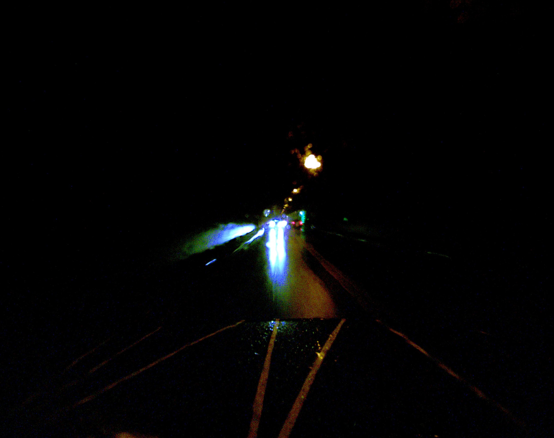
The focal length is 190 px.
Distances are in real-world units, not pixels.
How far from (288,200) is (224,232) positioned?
24.6 metres

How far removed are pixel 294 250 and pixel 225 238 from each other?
16.3 ft

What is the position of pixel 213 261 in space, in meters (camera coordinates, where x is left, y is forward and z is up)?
(2.48, 7.46, -1.54)

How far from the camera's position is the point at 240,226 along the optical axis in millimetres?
18175

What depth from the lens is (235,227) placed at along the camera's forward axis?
15.8m

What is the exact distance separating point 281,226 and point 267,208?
723 inches

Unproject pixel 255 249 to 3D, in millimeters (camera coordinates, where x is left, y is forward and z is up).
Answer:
(1264, 10703, -1581)

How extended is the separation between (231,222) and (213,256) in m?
6.71

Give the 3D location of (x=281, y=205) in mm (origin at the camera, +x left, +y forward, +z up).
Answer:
(-993, 50928, 3989)

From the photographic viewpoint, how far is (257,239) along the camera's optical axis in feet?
54.6

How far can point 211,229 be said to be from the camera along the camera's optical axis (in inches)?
413

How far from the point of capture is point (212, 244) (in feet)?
33.5

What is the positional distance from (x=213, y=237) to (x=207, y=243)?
109cm

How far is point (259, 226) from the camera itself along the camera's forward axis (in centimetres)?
3492

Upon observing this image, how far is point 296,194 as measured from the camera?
2662 centimetres

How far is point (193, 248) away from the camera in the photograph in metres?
8.02

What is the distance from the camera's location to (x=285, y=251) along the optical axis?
10146mm
